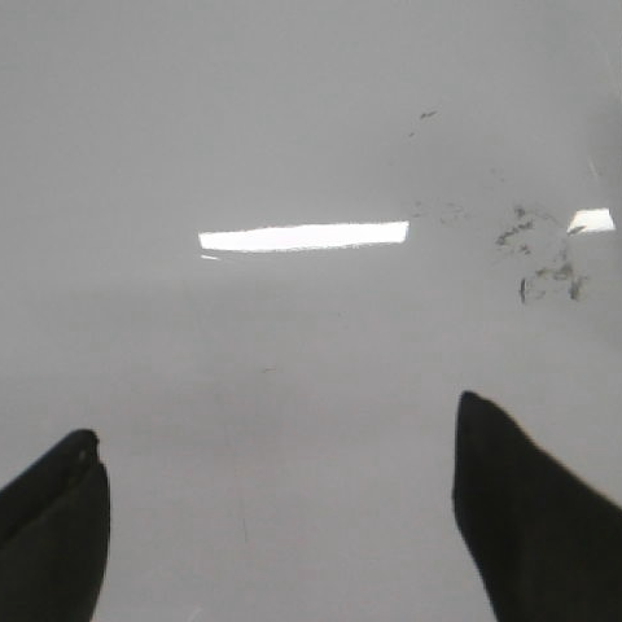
TCP lateral offset to the whiteboard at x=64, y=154:
left by 129 millimeters
the whiteboard camera depth:
382 millimeters
the whiteboard up/down from approach axis (gripper frame):
up by 16 millimeters
